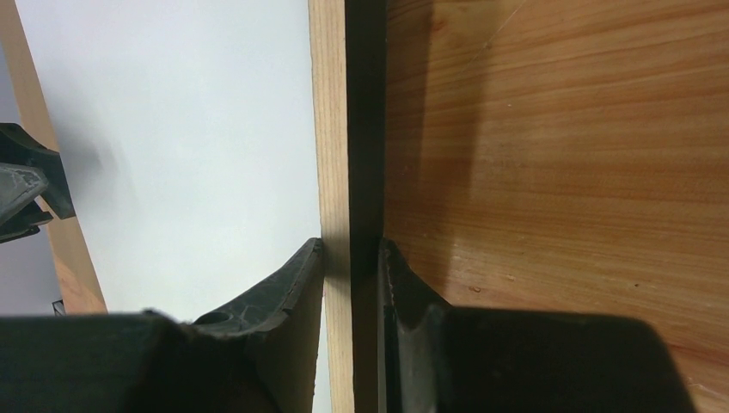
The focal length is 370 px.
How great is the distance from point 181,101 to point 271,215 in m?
0.089

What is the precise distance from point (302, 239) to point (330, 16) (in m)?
0.101

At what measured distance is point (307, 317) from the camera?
0.355 feet

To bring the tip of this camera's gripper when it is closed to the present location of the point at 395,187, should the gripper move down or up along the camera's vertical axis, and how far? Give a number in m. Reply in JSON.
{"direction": "up", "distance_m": 0.026}

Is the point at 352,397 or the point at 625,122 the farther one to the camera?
the point at 352,397

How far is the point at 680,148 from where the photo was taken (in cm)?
10.7

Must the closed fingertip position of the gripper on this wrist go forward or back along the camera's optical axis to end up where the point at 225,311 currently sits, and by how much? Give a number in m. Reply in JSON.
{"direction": "back", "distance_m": 0.072}

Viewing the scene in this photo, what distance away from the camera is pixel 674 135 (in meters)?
0.107

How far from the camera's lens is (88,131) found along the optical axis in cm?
29.2

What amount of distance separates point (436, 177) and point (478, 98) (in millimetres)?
36

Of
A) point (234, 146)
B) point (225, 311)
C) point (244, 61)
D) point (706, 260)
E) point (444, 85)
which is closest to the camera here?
point (225, 311)

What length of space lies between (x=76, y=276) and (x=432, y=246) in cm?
68.0

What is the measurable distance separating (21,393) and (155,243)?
289 millimetres

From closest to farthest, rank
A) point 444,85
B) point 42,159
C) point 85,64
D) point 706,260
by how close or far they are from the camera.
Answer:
point 706,260 < point 444,85 < point 85,64 < point 42,159

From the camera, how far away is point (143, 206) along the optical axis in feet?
0.911

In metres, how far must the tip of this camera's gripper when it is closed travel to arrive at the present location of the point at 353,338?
0.036

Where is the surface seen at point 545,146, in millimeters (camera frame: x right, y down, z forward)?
(65, -20, 129)

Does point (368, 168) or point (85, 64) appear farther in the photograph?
point (85, 64)

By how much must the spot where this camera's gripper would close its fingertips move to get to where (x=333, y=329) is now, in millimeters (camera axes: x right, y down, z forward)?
(-5, 34, 3)

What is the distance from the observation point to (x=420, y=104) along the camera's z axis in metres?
0.156

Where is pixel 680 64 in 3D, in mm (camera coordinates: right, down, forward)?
(90, -40, 103)

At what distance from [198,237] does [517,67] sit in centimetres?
21.2

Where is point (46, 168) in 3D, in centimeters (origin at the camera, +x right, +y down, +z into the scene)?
(-27.3, -3.1, 31.7)

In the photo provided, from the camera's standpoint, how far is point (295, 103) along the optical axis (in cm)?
16.1

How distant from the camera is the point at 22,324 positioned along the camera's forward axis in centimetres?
3.4

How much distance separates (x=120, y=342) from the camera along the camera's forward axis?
3.4 centimetres
